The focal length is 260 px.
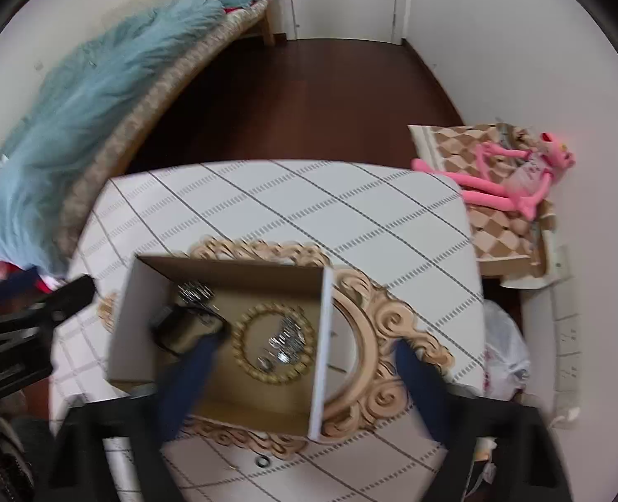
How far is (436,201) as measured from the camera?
282 millimetres

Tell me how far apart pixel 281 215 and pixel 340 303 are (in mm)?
117

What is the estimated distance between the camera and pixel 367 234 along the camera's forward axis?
0.874 ft

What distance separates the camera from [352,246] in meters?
0.26

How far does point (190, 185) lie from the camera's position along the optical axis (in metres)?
0.32

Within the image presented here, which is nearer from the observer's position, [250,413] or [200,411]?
[200,411]

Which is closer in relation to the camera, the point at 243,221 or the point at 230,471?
the point at 230,471

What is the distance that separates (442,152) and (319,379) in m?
0.69

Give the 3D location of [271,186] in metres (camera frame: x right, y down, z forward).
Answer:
(-0.045, -0.079, 0.302)

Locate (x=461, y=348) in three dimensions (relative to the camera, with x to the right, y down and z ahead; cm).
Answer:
(15.3, 9.4, 20.8)

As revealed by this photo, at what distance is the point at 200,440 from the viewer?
18.2cm

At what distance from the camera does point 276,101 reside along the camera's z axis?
112.7 cm

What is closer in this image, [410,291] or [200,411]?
[200,411]

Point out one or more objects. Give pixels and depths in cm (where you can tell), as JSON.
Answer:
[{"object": "pink plush toy", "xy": [511, 174], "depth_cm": 53.9}, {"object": "plastic bag", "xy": [507, 352], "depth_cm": 43.2}, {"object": "open cardboard box", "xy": [320, 319]}, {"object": "beaded bracelet", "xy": [279, 344]}, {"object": "small ring", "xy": [261, 460]}, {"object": "patterned white table", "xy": [304, 203], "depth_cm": 28.8}]

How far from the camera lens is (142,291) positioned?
0.20 meters

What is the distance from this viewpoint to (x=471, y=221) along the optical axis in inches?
20.71

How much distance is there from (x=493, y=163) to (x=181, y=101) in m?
1.60

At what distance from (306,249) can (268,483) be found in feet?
0.79
